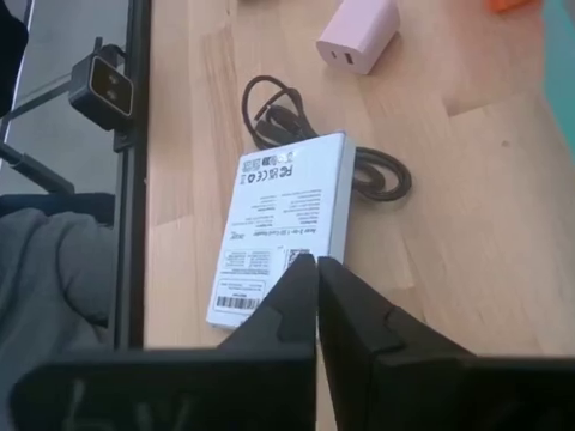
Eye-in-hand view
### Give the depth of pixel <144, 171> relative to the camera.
33.0 centimetres

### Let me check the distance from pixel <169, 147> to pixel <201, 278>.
12.4 centimetres

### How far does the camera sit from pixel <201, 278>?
26.5 centimetres

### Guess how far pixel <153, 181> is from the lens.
31.8 centimetres

